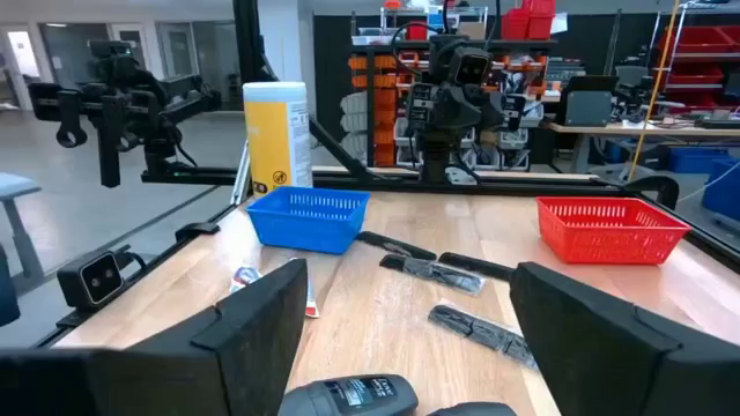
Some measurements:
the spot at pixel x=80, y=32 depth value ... 4.20 m
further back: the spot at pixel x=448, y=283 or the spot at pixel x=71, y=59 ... the spot at pixel x=71, y=59
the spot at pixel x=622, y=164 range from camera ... 3.56 m
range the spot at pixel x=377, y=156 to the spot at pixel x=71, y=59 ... 3.94 m
